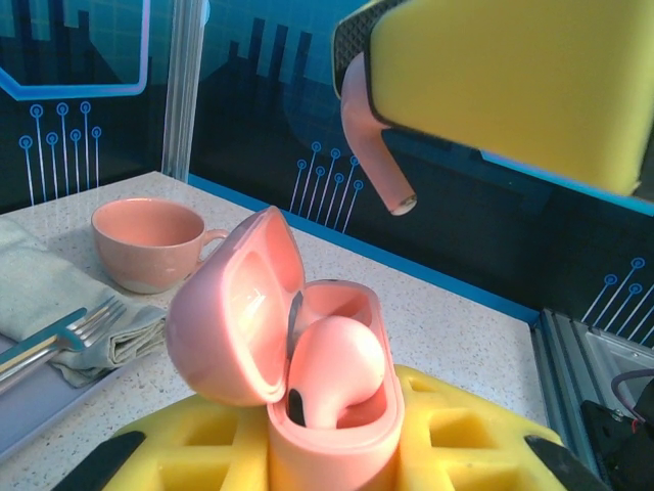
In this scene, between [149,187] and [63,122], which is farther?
[149,187]

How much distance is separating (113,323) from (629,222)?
0.682 meters

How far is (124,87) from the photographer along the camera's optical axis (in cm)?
62.4

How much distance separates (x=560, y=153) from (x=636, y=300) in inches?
28.23

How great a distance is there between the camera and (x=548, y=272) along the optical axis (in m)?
0.637

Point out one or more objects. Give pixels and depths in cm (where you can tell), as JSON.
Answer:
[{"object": "metal fork", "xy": [77, 327], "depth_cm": 34.8}, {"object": "folded cloth napkin", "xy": [41, 292], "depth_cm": 38.0}, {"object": "glossy salmon-pink charging case", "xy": [337, 430], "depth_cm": 5.5}, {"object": "matte pink cup", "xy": [148, 240]}]

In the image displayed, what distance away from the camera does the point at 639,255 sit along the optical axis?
586mm

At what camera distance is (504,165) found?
604 mm

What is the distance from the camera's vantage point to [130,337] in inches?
13.22

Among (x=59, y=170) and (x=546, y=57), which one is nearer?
(x=546, y=57)

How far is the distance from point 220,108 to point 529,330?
652mm

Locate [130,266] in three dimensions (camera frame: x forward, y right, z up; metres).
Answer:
(0.406, -0.202, -0.022)

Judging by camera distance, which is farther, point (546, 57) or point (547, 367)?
point (547, 367)

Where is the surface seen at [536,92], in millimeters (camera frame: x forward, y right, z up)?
(53, 28, 20)

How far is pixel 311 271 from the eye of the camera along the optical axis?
1.898ft

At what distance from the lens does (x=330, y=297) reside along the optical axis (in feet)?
0.312

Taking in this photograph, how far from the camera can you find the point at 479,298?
26.10 inches

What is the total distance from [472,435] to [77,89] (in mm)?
661
